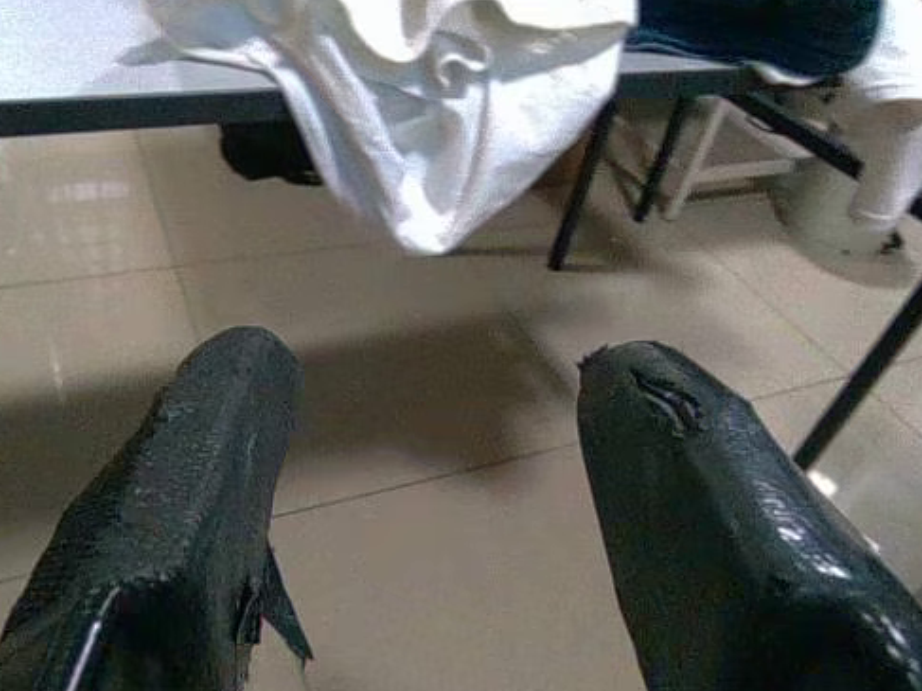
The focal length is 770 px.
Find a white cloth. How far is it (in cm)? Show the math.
Position in the image: (438, 82)
Edge pixels: (188, 54), (620, 54)
Size in pixels = 620 − 188 = 432 px
True size ≈ 20.6 cm
Depth = focal length × true size ÷ size in pixels = 770 × 20.6 ÷ 432 = 36.7 cm
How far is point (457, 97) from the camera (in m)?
0.347
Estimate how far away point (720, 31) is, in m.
0.436
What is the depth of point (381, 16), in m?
0.311
